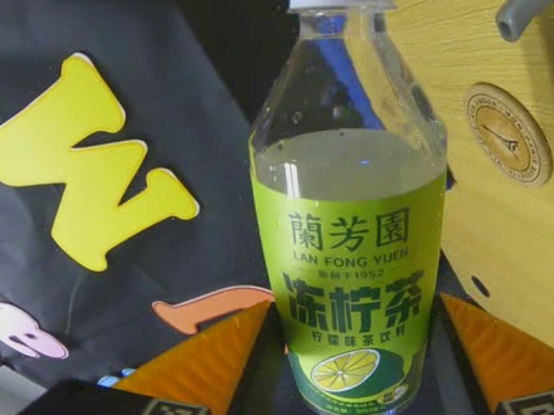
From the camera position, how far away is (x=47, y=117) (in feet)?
1.815

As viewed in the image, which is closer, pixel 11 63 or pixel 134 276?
pixel 11 63

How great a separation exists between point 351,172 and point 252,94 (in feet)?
1.657

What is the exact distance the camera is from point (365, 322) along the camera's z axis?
10.8 centimetres

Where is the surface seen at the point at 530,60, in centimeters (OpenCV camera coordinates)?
(14.2, -9.1, 18.0)

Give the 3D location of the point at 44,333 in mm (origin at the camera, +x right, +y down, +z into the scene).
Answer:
(-531, 344, 763)

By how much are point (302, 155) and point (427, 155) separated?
3.0 centimetres

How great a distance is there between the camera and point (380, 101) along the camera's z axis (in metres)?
0.089

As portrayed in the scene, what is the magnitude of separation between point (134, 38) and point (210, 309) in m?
0.550

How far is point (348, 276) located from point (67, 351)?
36.42 inches

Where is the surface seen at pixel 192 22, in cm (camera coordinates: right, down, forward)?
(-13.1, -28.9, 50.6)

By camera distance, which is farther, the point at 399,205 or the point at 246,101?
the point at 246,101

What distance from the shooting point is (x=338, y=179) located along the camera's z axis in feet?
0.296

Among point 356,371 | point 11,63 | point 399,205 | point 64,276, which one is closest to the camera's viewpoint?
point 399,205

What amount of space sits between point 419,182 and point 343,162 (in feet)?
0.064

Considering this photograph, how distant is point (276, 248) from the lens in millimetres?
109

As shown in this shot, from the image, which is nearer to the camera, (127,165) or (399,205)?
(399,205)

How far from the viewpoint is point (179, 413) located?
0.078 metres

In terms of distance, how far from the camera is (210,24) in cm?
51.1

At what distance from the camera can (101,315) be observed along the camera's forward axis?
743 millimetres

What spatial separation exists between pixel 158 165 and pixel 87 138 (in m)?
0.125

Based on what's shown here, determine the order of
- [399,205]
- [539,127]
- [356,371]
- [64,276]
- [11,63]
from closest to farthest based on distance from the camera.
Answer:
[399,205], [356,371], [539,127], [11,63], [64,276]

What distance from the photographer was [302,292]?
10.9cm
